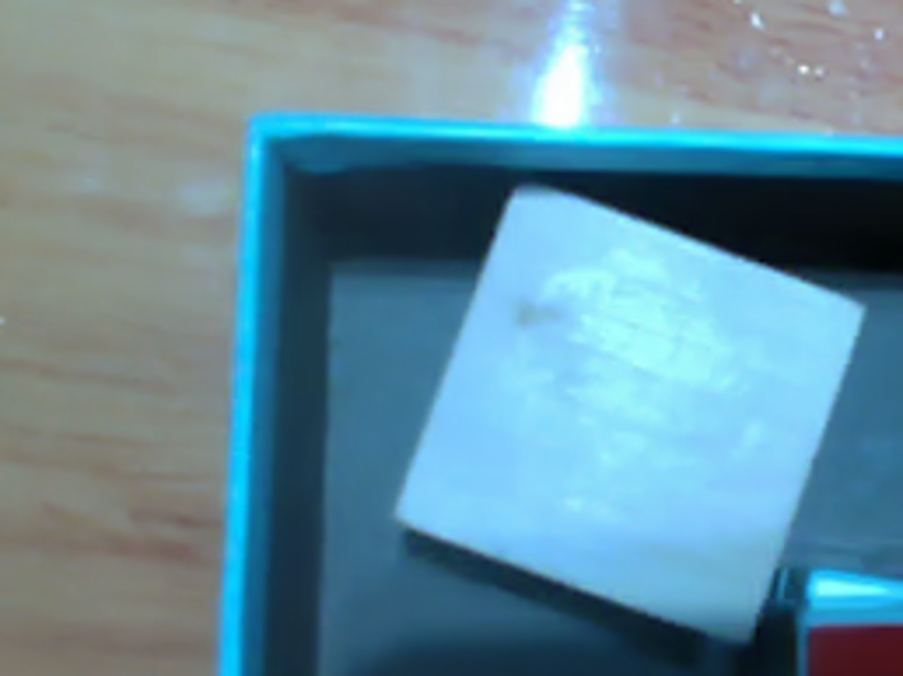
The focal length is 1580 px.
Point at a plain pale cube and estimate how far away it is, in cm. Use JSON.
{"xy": [649, 362], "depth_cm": 20.3}
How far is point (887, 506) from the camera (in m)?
0.261
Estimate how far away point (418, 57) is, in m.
0.260
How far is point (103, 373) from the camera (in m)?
0.255
